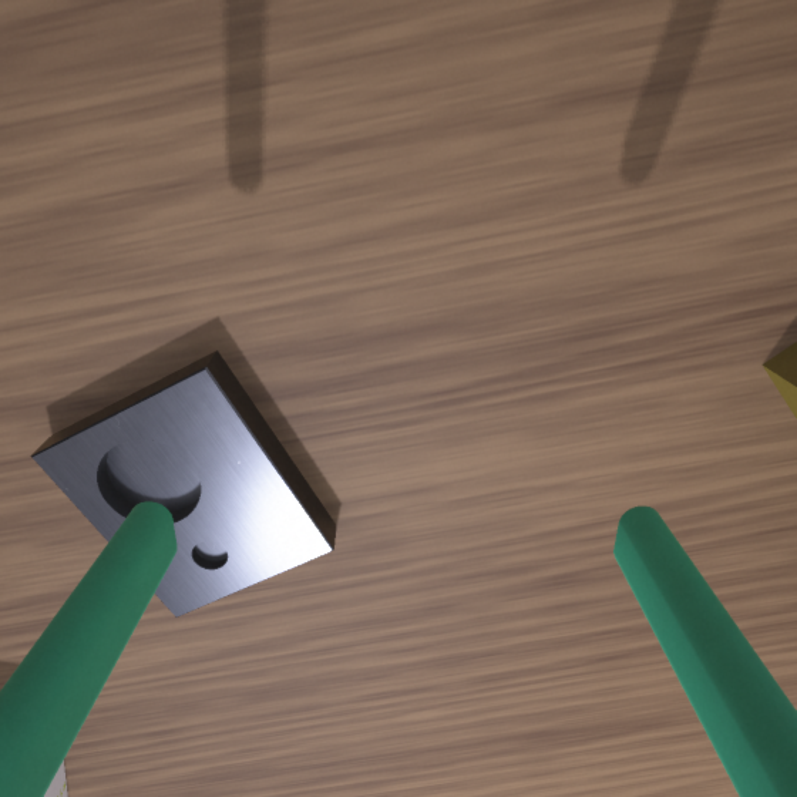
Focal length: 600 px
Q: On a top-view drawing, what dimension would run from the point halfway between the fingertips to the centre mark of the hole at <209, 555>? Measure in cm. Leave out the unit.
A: 7.1
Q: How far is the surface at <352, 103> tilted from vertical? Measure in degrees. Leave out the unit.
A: 90
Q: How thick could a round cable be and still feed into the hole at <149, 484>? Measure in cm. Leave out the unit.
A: 2.7
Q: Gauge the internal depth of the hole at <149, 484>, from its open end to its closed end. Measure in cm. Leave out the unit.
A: 0.6
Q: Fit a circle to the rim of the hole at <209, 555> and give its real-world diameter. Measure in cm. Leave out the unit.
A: 1.0
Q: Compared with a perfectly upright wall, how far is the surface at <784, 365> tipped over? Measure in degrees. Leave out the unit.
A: 0
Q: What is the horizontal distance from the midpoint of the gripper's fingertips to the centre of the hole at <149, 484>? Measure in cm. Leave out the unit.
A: 6.9
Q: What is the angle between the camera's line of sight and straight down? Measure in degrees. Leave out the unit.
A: 25
